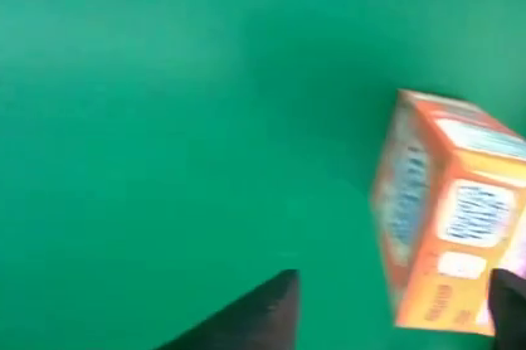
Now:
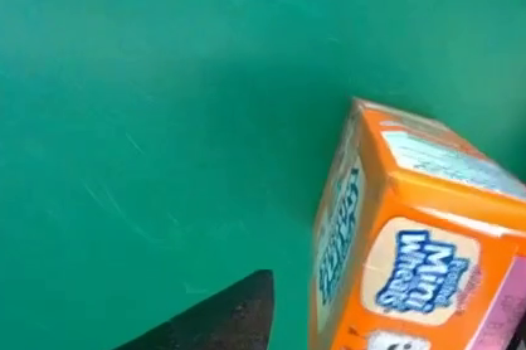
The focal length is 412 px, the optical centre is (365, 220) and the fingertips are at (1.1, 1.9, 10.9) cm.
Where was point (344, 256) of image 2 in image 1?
[414, 209]
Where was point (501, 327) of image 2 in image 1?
out of view
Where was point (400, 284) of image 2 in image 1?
[462, 221]
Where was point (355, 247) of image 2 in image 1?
[426, 202]
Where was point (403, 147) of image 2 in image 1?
[455, 132]
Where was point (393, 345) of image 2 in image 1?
[459, 261]
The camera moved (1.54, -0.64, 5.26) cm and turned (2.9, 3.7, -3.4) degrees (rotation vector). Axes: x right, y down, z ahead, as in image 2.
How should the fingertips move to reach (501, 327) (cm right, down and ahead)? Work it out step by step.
Same point in image 1: out of view, so can't triangulate
Depth ≈ 9.4 cm
Right of the camera = (x − centre x) × depth ÷ focal length = (501 − 365) × 9.4 ÷ 412 = 3.1 cm
Down from the camera = (y − centre y) × depth ÷ focal length = (327 − 220) × 9.4 ÷ 412 = 2.4 cm
Offset = (right, down, depth) − fingertips = (3.1, 2.4, 9.4) − (1.1, 1.9, 10.9) = (2.0, 0.5, -1.5) cm
Between the fingers? maybe
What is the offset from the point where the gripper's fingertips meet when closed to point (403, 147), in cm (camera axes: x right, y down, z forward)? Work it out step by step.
Same point in image 1: (455, 132)
Lens distortion: small
With the camera's turn undone = (455, 132) rotated by (-2.9, -3.7, 3.4) degrees = (431, 159)
Parallax in x = 431 − 403 = 28 px
Pixels from centre = 431 − 365 = 66 px
Depth = (focal length × move right − pixels from centre × move ahead) ÷ parallax = (412 × 1.54 − 66 × 5.26) ÷ 28 = (634.48 − 347.16) ÷ 28 = 287.32 ÷ 28 = 10.3 cm
Right of the camera = (x − centre x) × depth ÷ focal length = (403 − 365) × 10.3 ÷ 412 = 1.0 cm
Down from the camera = (y − centre y) × depth ÷ focal length = (147 − 220) × 10.3 ÷ 412 = -1.8 cm
Offset = (right, down, depth) − fingertips = (1.0, -1.8, 10.3) − (1.1, 1.9, 10.9) = (-0.1, -3.7, -0.6) cm
Between the fingers? no
